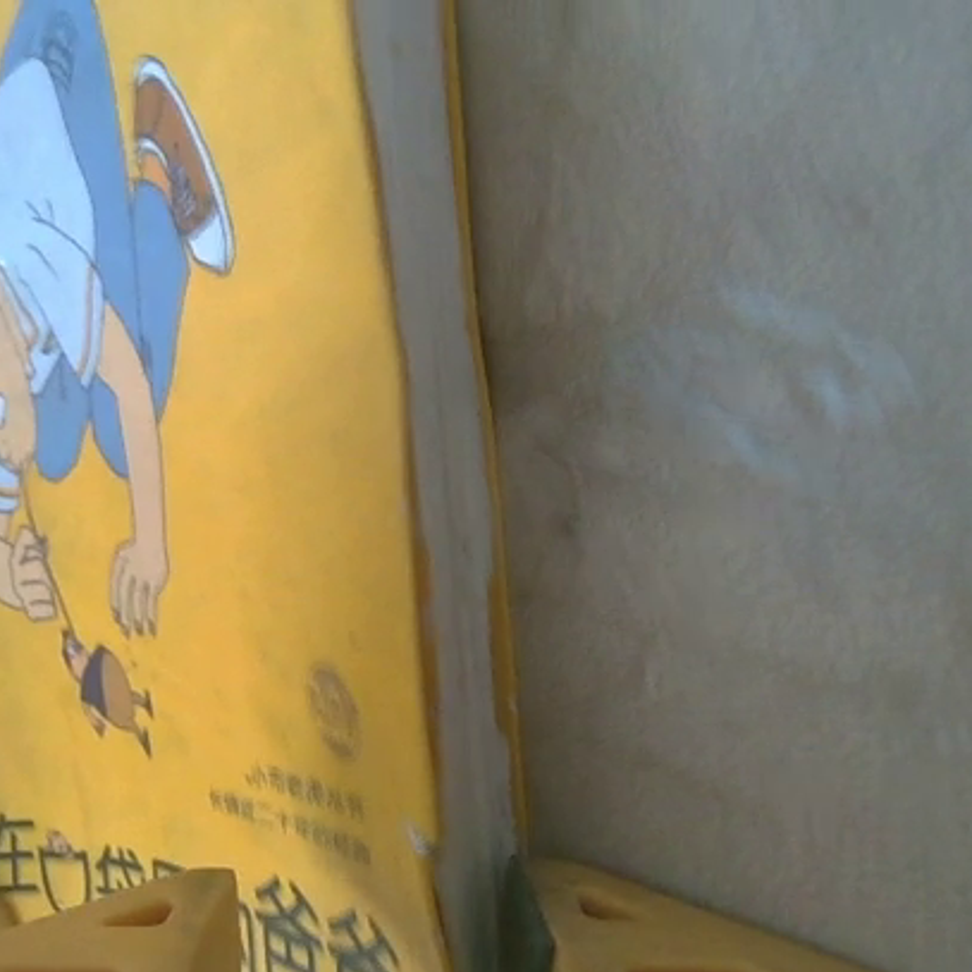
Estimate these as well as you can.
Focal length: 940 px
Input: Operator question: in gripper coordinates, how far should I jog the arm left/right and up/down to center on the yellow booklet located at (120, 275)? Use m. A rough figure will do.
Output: 0.03 m to the left, 0.05 m up
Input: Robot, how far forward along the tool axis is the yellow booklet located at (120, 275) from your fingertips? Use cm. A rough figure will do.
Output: approximately 4 cm
